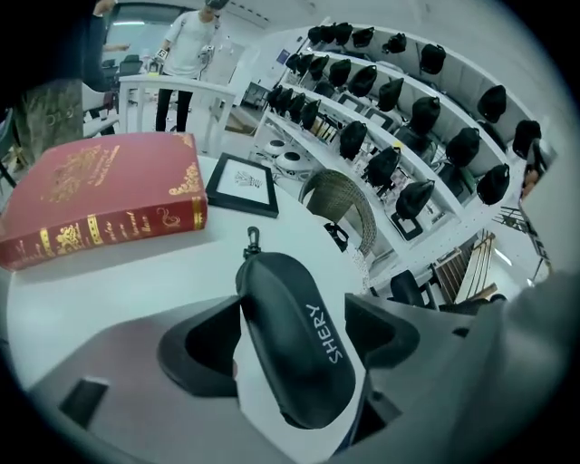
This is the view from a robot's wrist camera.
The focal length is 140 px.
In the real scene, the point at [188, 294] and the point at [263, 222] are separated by 0.135 m, point to point.
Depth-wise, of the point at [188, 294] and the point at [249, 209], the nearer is the point at [188, 294].
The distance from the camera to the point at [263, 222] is 0.205 m.
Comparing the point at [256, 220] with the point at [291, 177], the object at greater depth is the point at [291, 177].
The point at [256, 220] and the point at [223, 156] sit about 0.160 m from each other.
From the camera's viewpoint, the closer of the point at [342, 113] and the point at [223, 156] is the point at [223, 156].
